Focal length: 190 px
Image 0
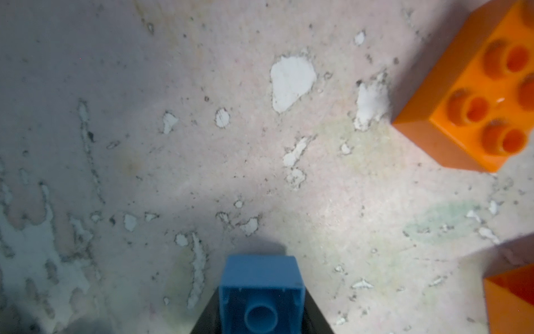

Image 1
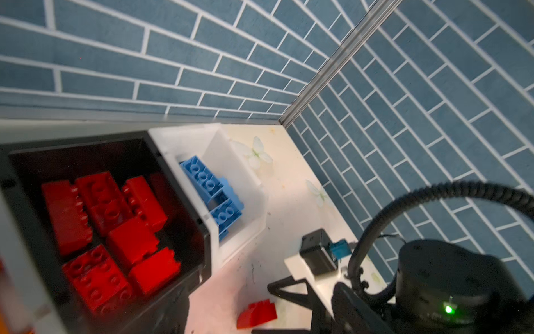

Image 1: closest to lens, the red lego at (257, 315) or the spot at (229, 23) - the red lego at (257, 315)
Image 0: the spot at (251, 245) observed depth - 0.09 m
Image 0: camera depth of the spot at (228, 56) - 0.08 m
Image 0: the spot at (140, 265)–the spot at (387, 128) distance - 0.13 m
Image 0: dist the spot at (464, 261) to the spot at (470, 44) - 0.09 m
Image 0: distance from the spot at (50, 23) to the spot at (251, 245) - 0.12 m
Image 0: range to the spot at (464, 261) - 0.09 m
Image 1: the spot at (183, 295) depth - 0.08 m
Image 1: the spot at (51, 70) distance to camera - 0.23 m
